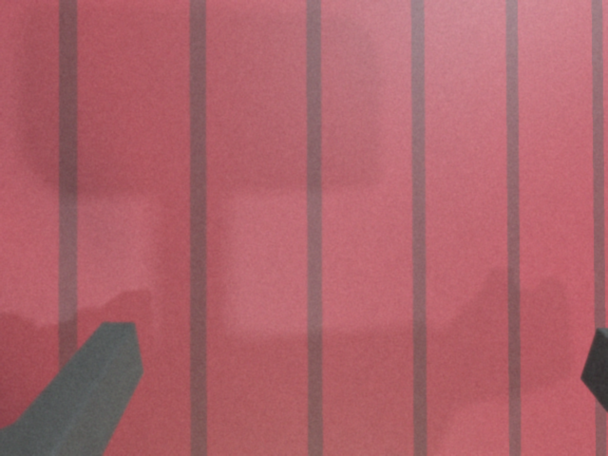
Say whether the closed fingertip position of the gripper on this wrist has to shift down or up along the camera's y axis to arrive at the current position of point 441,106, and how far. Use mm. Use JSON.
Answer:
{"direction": "up", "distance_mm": 52}

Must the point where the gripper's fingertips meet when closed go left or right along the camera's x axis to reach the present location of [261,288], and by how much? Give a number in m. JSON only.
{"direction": "left", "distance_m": 0.020}

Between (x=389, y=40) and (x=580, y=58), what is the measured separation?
5.4 cm

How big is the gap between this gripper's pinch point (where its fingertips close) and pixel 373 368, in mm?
27

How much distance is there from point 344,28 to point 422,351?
0.079 m

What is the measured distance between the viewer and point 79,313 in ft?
0.295

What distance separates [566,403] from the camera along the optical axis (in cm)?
11.4

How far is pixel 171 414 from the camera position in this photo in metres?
0.093

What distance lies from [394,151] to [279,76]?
1.26 inches

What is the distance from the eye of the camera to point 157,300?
93 mm

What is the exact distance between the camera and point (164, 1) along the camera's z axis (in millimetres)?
94

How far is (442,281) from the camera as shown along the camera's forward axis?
10.7 centimetres

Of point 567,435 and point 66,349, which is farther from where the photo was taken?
point 567,435

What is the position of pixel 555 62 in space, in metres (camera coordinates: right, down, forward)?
(0.065, -0.043, 0.114)

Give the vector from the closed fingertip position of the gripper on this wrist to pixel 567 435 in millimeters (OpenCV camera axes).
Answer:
(58, 32, 35)

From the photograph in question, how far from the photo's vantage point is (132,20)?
93mm

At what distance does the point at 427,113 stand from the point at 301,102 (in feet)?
0.102

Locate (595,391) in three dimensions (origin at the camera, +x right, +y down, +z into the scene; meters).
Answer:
(0.050, 0.028, 0.076)

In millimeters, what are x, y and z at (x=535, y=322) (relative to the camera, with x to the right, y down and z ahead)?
(59, 24, 112)

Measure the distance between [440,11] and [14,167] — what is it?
0.334ft

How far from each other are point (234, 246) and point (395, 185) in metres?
0.041

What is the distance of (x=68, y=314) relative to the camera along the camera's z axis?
3.52 inches

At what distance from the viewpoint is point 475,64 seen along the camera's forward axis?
10.9 cm

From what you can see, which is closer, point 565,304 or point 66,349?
point 66,349
